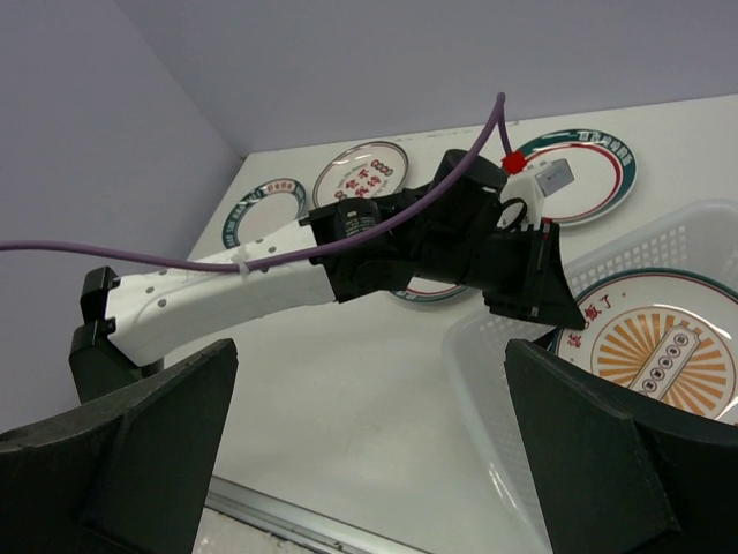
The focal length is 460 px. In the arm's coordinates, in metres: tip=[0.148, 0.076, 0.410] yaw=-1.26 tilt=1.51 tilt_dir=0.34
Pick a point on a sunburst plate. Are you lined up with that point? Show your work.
Sunburst plate: pixel (652, 360)
Going straight down, the gripper lands at: (520, 517)
Offset right in the picture ≈ 0.148 m
Offset up in the picture ≈ 0.133 m
Picture right, in the arm's axes = (cos(yaw), sin(yaw)) = (cos(-1.26), sin(-1.26)) = (0.306, -0.952)
Picture up, in the arm's axes = (-sin(yaw), cos(yaw)) = (0.952, 0.306)
Move = offset right · picture right + offset up · picture up = 0.148 · (0.306, -0.952) + 0.133 · (0.952, 0.306) = (0.172, -0.100) m
Goal = tip + move = (0.148, 0.076) + (0.172, -0.100) = (0.320, -0.024) m
Length of the move = √(0.172² + (-0.100)²) = 0.199 m
Lined up (within 0.02 m)? 0.199 ≥ 0.02, so no
